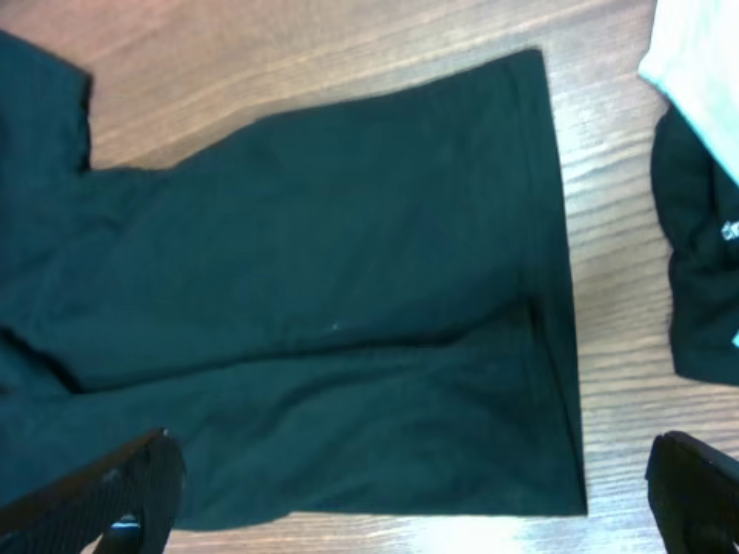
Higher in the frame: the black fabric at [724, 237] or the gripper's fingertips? the black fabric at [724, 237]
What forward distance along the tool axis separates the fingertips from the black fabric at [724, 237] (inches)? 7.8
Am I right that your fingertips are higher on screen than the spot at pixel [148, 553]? yes
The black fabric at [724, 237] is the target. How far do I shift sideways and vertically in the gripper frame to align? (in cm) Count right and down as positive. [+17.7, +2.8]
